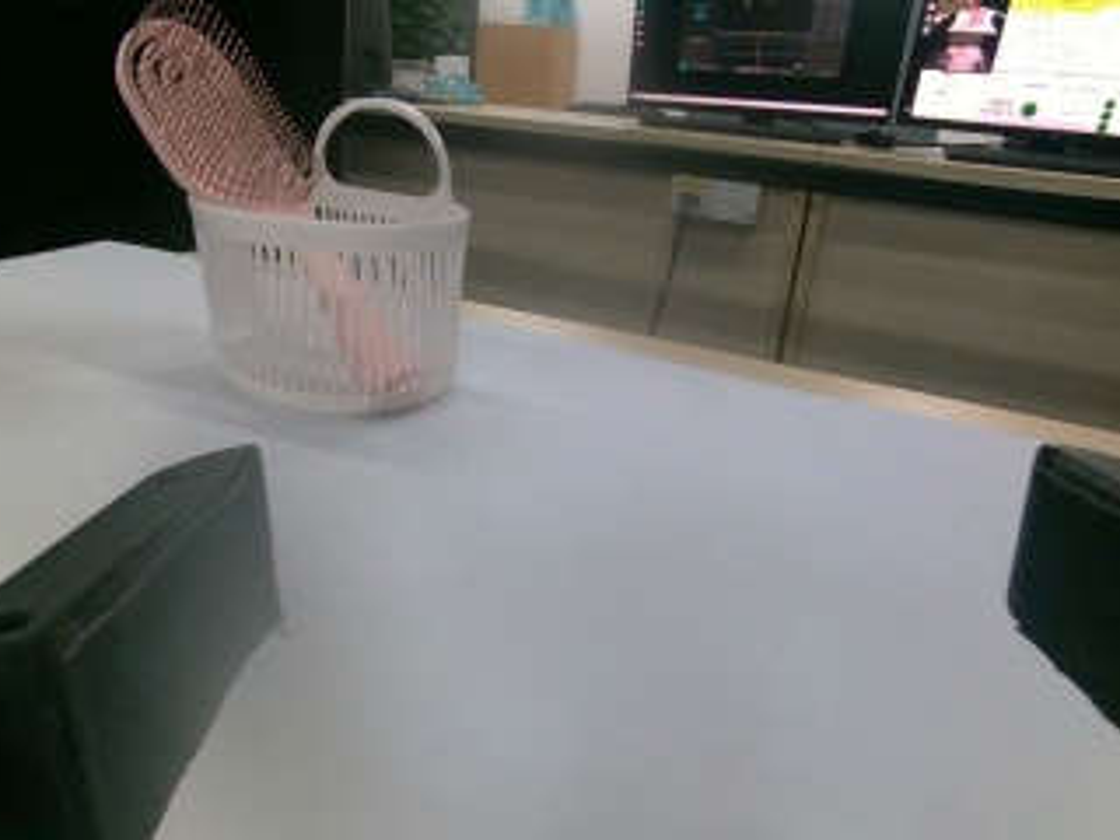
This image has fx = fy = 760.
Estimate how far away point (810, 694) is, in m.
0.221
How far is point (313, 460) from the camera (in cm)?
32.8
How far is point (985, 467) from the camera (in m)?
0.367
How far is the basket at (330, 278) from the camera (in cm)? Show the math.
True size ≈ 12.3 cm
Opposite edges: (207, 283), (462, 239)
Apparent size = sqrt((462 - 207)^2 + (283 - 239)^2) = 259 px
Depth = focal length * true size / apparent size = 760 * 12.3 / 259 = 36.1 cm
